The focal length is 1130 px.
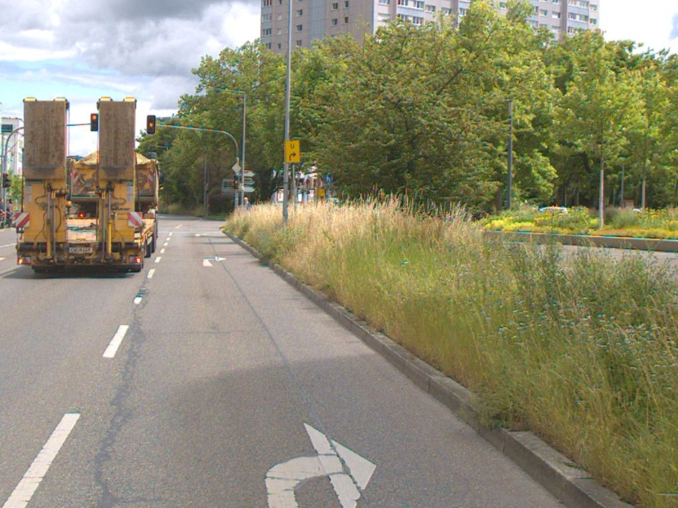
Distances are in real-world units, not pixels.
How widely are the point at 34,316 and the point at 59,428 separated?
25.6ft

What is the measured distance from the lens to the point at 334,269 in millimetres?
16284

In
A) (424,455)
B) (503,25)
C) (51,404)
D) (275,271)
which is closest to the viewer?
(424,455)

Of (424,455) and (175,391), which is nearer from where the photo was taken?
(424,455)

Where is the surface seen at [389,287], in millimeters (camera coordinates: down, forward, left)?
(357, 12564, -550)

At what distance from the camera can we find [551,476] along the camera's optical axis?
6358 mm

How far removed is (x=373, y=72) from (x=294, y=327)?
772 inches

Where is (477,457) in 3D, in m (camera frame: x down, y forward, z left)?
(1.18, 7.05, -0.84)

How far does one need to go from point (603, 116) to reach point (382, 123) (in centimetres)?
1031

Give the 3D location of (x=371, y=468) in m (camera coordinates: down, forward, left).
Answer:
(1.18, 6.61, -0.19)

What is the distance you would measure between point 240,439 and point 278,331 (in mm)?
6352

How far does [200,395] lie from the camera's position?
8.97m

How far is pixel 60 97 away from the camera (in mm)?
22082

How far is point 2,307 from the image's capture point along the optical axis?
1654 centimetres

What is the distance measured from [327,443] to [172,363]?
387cm

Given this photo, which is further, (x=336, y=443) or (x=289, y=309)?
(x=289, y=309)

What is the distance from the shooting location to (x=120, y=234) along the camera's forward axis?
73.0ft

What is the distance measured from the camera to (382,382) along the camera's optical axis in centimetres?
996

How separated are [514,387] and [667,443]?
1.78 m

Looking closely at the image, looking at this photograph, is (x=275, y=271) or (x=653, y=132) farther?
(x=653, y=132)

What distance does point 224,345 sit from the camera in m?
12.3

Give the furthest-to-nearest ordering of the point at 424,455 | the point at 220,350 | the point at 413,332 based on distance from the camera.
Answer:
the point at 220,350, the point at 413,332, the point at 424,455

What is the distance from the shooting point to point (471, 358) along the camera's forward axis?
889cm
